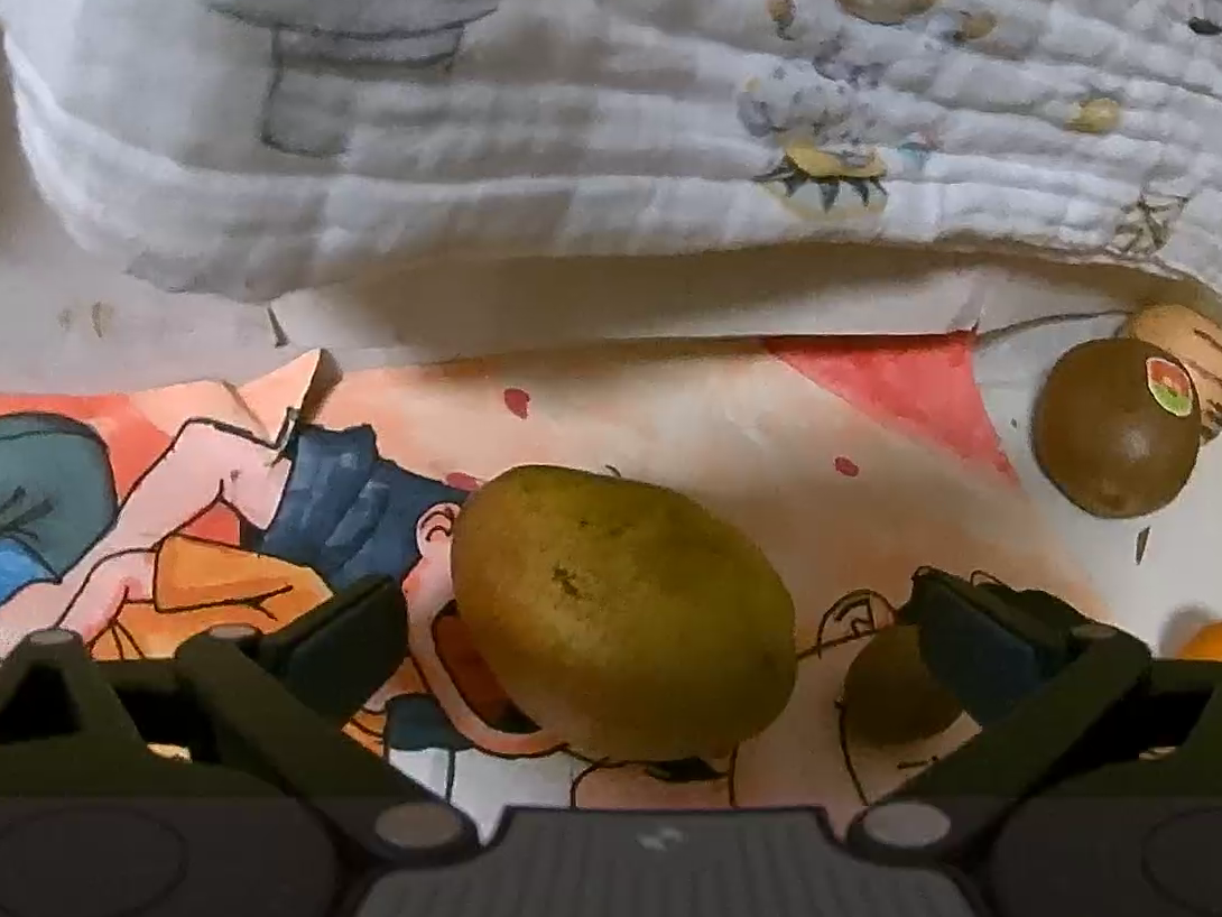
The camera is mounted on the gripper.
In standard image coordinates, where y grows downward, which of the cartoon poster or the small brown round fruit located at <891, 687> has the smaller y value? the cartoon poster
To remove the small brown round fruit located at <891, 687> from the shot by discarding one half, left or right, which half goes? right
Which of the cartoon poster or the small brown round fruit located at <891, 687> does not have the other one to its left, from the camera's view? the cartoon poster
Moving sideways, through which edge could the cartoon poster leave the frame only after the longer trip: right or left? right
